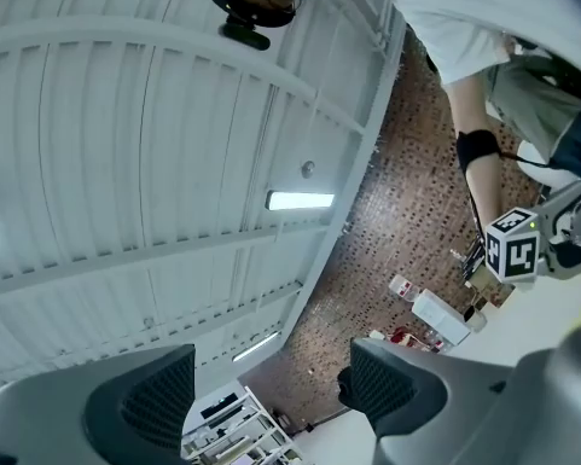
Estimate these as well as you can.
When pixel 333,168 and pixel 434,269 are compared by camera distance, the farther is pixel 333,168.
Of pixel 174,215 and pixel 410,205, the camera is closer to pixel 174,215.
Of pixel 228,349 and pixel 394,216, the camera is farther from pixel 228,349.
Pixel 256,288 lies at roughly 10 feet from the camera.
